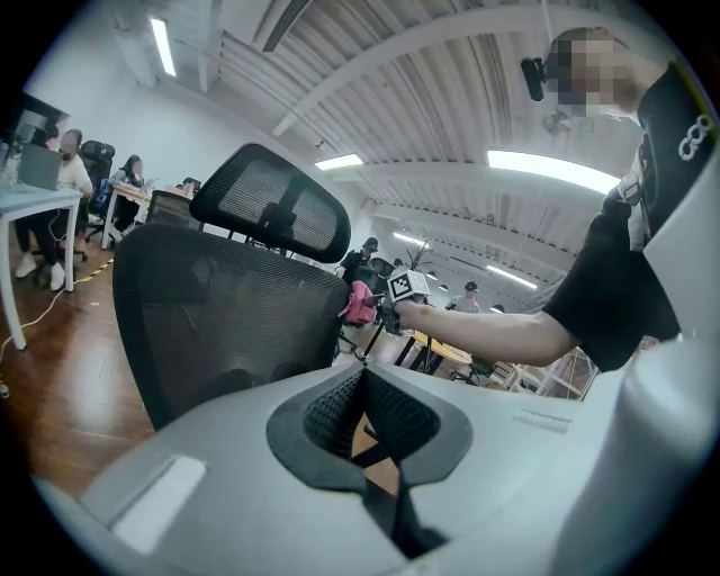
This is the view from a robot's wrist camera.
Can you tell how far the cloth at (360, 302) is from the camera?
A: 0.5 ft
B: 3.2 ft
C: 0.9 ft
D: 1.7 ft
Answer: D
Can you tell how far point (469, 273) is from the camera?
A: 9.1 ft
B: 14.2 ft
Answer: B
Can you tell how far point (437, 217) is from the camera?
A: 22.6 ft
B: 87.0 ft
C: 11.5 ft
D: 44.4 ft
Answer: C
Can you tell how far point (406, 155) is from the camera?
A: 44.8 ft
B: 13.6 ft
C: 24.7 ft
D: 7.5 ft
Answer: D
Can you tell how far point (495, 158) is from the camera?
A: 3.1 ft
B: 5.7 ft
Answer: A
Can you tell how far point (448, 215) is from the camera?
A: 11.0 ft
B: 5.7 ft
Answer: A
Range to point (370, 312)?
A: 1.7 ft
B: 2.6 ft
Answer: A
